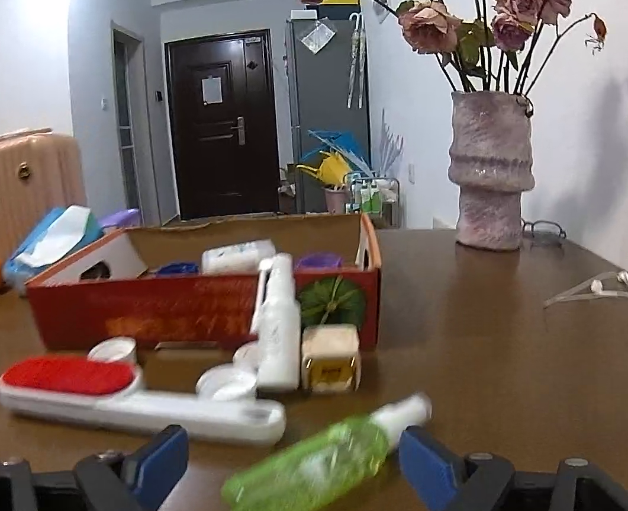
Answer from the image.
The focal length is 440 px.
**Question:** Seen from the camera, which is farther off, the small tan jar located at [331, 359] or the brown tabletop located at [501, 352]?
A. the small tan jar B. the brown tabletop
**Answer:** B. the brown tabletop

**Question:** What depth would a depth sensor at the camera report for the spot at [566, 338]?
A. 4 inches B. 26 inches C. 14 inches D. 8 inches
**Answer:** C. 14 inches

**Question:** Looking at this photo, what's the depth of the green spray bottle located at [318, 470]?
A. 7 inches B. 3 inches
**Answer:** A. 7 inches

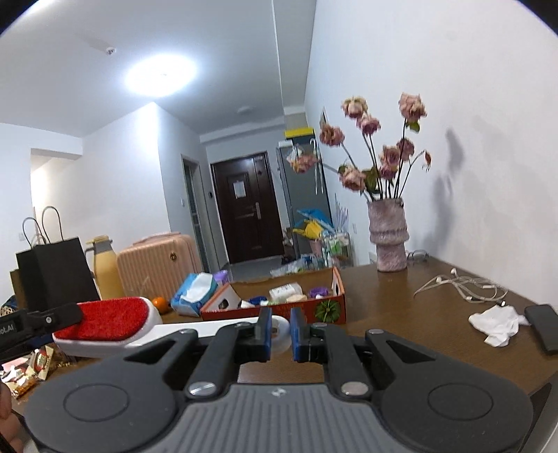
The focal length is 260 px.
**Question:** Seen from the camera, which is farther off, the spot at [172, 87] or the wooden table located at [400, 314]?
A. the wooden table located at [400, 314] B. the spot at [172, 87]
**Answer:** B. the spot at [172, 87]

**Question:** What depth would a depth sensor at the camera report for the spot at [341, 224]?
A. 499 inches B. 298 inches C. 178 inches D. 106 inches
**Answer:** D. 106 inches

**Question:** Looking at this photo, what's the depth of the spot at [198, 93]?
A. 112 inches B. 402 inches C. 59 inches D. 213 inches
**Answer:** A. 112 inches

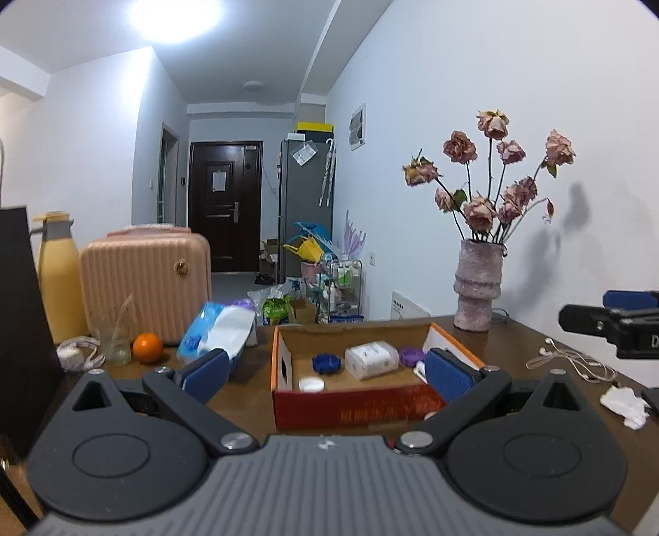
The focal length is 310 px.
**Question:** Seen from the camera, which is farther off, the brown worktop located at [243, 392] or the blue cap located at [328, 363]?
A. the blue cap B. the brown worktop
**Answer:** A. the blue cap

**Question:** What depth would a depth sensor at the camera report for the spot at [79, 195]?
A. 243 inches B. 49 inches C. 142 inches D. 83 inches
**Answer:** D. 83 inches

**Question:** Looking at this photo, what's the depth of the spot at [217, 39]?
A. 85 inches B. 39 inches
**Answer:** A. 85 inches

